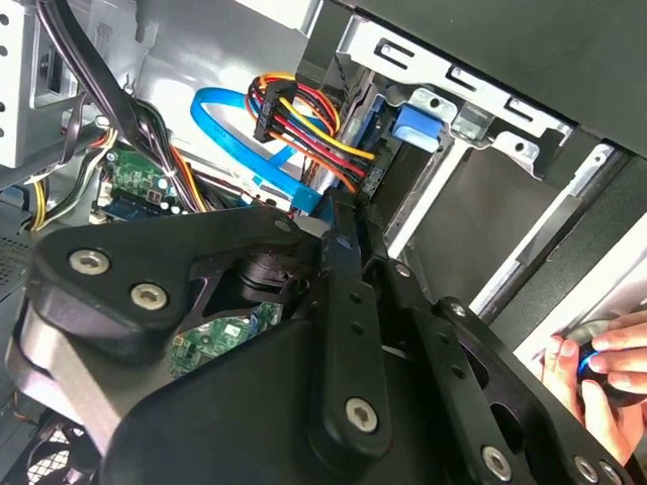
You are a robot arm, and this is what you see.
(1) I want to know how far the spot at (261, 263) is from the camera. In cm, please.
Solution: 10.8 cm
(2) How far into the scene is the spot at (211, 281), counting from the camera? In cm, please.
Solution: 9.5 cm
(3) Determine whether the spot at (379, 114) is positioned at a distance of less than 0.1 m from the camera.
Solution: No
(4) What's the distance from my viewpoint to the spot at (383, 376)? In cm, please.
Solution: 7.3 cm
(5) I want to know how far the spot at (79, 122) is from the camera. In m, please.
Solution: 0.226 m
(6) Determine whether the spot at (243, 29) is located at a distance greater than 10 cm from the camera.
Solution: Yes
